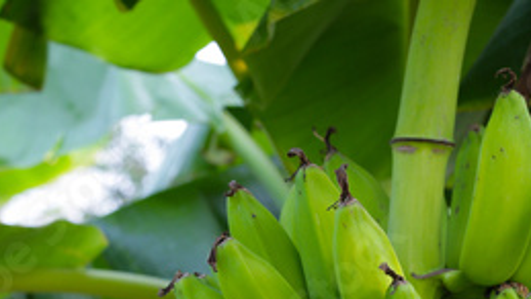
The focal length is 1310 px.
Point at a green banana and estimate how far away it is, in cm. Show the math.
Position in the image: (503, 195)
Edge pixels: (488, 283), (517, 93)
Apparent span = √((517 − 488)² + (283 − 93)²) = 192 px
Real span ≈ 13.3 cm
Distance = focal length × real span ÷ apparent span = 1310 × 13.3 ÷ 192 = 90.7 cm
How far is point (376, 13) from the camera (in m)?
1.135
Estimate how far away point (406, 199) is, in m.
0.941
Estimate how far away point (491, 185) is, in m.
0.906
